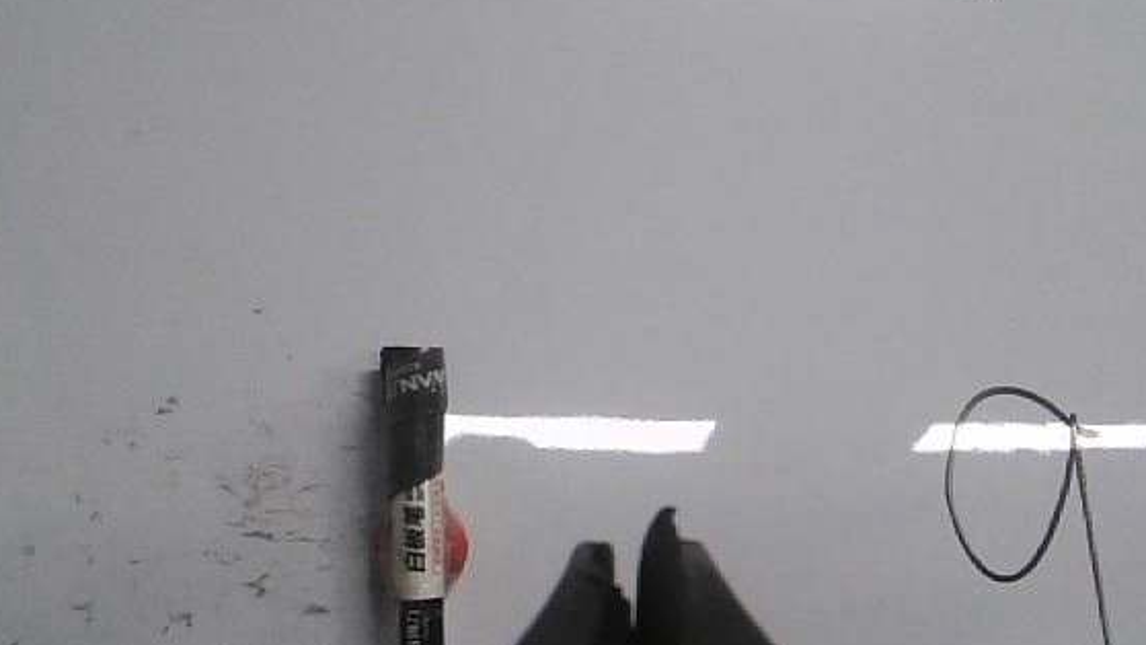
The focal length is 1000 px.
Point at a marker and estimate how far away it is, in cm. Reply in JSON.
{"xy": [411, 372], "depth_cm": 32.6}
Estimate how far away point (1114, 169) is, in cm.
45.4
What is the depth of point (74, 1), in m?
0.33
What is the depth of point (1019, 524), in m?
0.42
